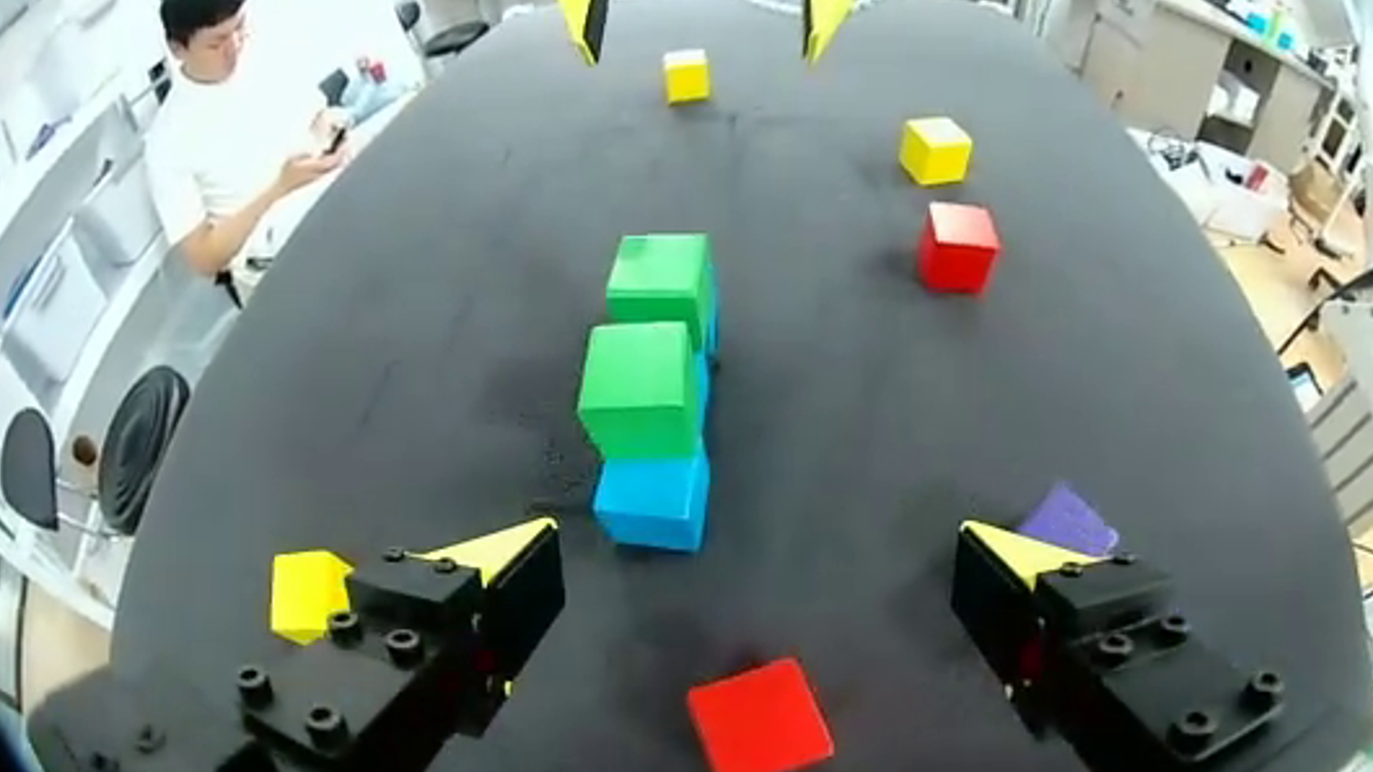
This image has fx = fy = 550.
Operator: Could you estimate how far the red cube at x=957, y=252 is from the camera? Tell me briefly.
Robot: 9.2 inches or so.
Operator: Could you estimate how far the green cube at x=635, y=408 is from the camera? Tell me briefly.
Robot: 5.7 inches or so.
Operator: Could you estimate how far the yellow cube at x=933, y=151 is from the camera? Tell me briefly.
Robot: 11.3 inches or so.
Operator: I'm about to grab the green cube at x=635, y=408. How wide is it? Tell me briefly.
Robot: It's about 1.3 inches across.
